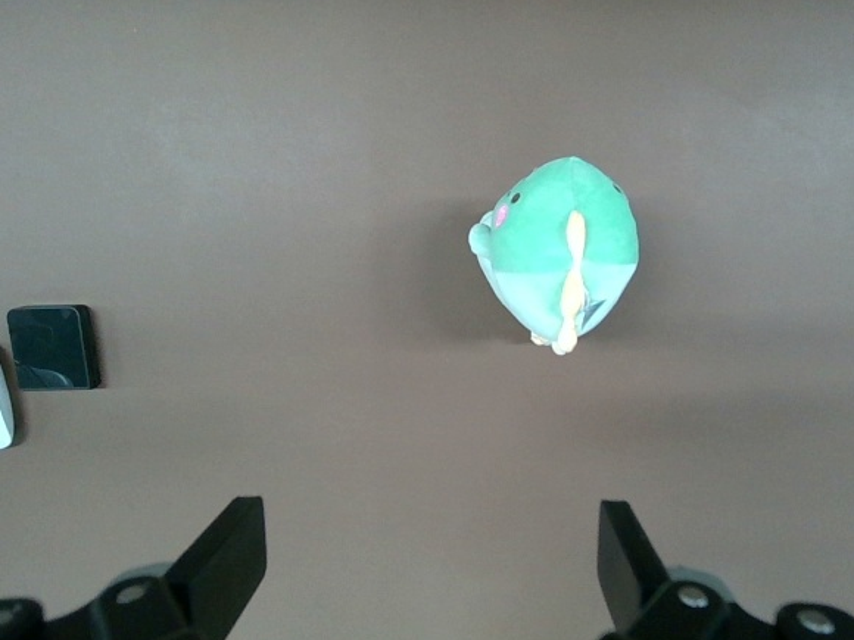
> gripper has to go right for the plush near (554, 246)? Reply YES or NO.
YES.
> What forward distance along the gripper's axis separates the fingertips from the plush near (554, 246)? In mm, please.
Roughly 210 mm.
